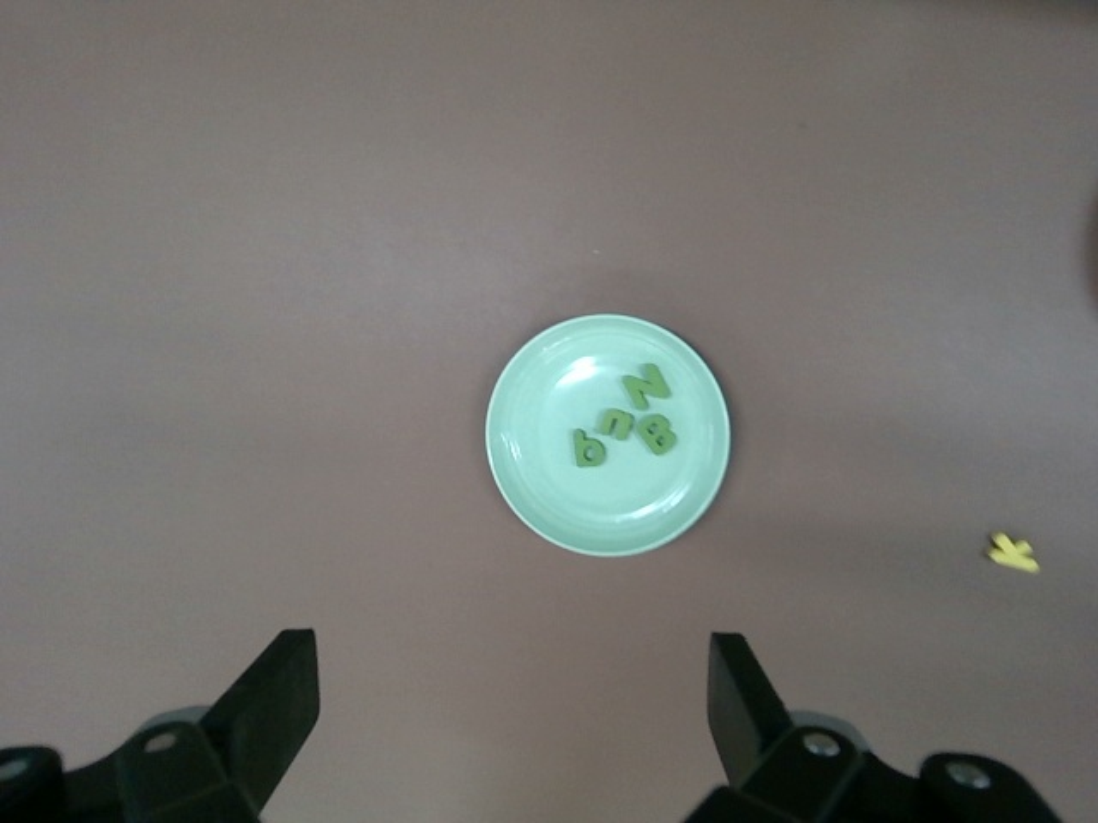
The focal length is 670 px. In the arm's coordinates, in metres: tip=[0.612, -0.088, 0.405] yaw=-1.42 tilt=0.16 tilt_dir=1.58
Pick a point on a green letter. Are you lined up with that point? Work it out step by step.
Green letter: pixel (589, 450)
Spot straight below the gripper: (619, 460)
Offset right in the picture ≈ -0.026 m
Offset up in the picture ≈ 0.009 m
Picture right, in the arm's axes = (cos(yaw), sin(yaw)) = (cos(-1.42), sin(-1.42)) = (0.150, -0.989)
Picture up, in the arm's axes = (-sin(yaw), cos(yaw)) = (0.989, 0.150)
Move = offset right × picture right + offset up × picture up = -0.026 × (0.150, -0.989) + 0.009 × (0.989, 0.150) = (0.005, 0.027) m
Goal = tip + move = (0.612, -0.088) + (0.005, 0.027) = (0.617, -0.061) m
Distance to move = √(0.005² + 0.027²) = 0.027 m
Lined up (within 0.02 m)? 0.027 ≥ 0.02, so no
